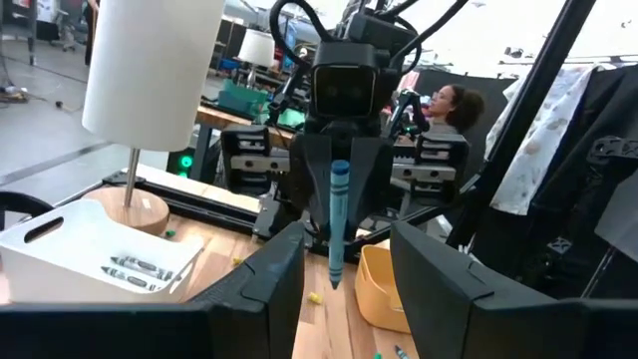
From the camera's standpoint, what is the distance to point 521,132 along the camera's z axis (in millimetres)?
599

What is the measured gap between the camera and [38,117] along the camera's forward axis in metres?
3.08

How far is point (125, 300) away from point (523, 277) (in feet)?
2.69

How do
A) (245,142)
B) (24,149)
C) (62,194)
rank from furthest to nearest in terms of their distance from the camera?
1. (24,149)
2. (62,194)
3. (245,142)

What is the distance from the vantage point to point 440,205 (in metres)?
0.26

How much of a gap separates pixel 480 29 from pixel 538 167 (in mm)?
3091

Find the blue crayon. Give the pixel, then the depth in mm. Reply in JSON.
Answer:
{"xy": [337, 224], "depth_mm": 177}

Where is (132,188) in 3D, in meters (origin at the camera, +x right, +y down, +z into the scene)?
(-0.336, 0.012, 0.570)

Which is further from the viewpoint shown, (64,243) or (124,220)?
(124,220)

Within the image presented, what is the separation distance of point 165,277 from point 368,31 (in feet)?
1.43

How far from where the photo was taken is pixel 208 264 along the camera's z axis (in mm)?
551

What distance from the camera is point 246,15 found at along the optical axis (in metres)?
4.85

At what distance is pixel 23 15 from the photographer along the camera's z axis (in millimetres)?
4589

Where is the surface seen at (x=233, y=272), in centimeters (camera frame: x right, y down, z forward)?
(-1.9, 1.9, 6.9)

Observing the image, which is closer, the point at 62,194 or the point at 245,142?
the point at 245,142

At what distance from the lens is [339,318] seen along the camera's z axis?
0.53 m

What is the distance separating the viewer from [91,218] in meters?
0.47

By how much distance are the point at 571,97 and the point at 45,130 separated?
418.3 cm
